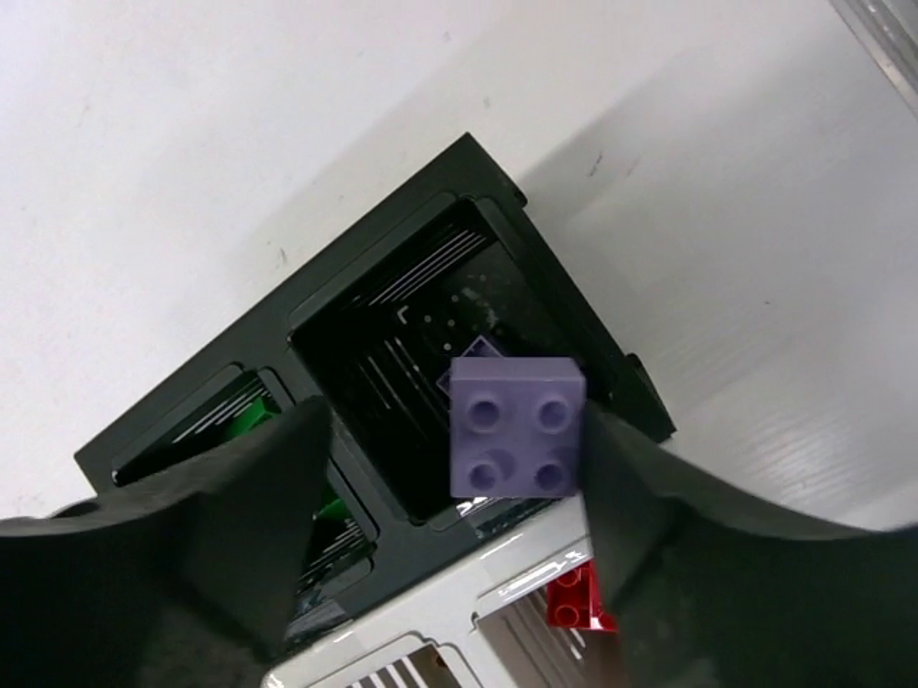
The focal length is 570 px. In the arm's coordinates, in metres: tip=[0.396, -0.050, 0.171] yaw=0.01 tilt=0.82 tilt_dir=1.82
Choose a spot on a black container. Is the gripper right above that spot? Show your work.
Black container: pixel (448, 293)
Spot straight below the gripper: (449, 412)
Error right in the picture: about -0.039 m
Error up in the picture: about 0.032 m
Picture right, in the arm's axes = (cos(yaw), sin(yaw)) = (cos(0.01), sin(0.01)) = (1.000, 0.010)
Picture up, in the arm's axes = (-sin(yaw), cos(yaw)) = (-0.010, 1.000)
Move = error right * picture right + error up * picture up = -0.039 * (1.000, 0.010) + 0.032 * (-0.010, 1.000) = (-0.039, 0.032) m
New position = tip + move = (0.396, -0.050) + (-0.039, 0.032) = (0.357, -0.018) m
Length of the move = sqrt((-0.039)^2 + 0.032^2) = 0.050 m
Lined up (within 0.02 m)? 0.050 >= 0.02, so no
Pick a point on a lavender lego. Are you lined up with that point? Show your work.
Lavender lego: pixel (514, 409)
Spot straight below the gripper: (449, 412)
Error right in the picture: about 0.019 m
Error up in the picture: about 0.004 m
Picture right, in the arm's axes = (cos(yaw), sin(yaw)) = (cos(0.01), sin(0.01)) = (1.000, 0.010)
Picture up, in the arm's axes = (-sin(yaw), cos(yaw)) = (-0.010, 1.000)
Move = error right * picture right + error up * picture up = 0.019 * (1.000, 0.010) + 0.004 * (-0.010, 1.000) = (0.019, 0.004) m
New position = tip + move = (0.396, -0.050) + (0.019, 0.004) = (0.415, -0.046) m
Length of the move = sqrt(0.019^2 + 0.004^2) = 0.019 m
Lined up (within 0.02 m)? 0.019 < 0.02, so yes
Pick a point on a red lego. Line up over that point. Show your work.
Red lego: pixel (575, 605)
Spot straight below the gripper: (449, 412)
Error right in the picture: about 0.030 m
Error up in the picture: about -0.082 m
Picture right, in the arm's axes = (cos(yaw), sin(yaw)) = (cos(0.01), sin(0.01)) = (1.000, 0.010)
Picture up, in the arm's axes = (-sin(yaw), cos(yaw)) = (-0.010, 1.000)
Move = error right * picture right + error up * picture up = 0.030 * (1.000, 0.010) + (-0.082) * (-0.010, 1.000) = (0.031, -0.082) m
New position = tip + move = (0.396, -0.050) + (0.031, -0.082) = (0.427, -0.132) m
Length of the move = sqrt(0.031^2 + (-0.082)^2) = 0.088 m
Lined up already (within 0.02 m)? 0.088 >= 0.02, so no
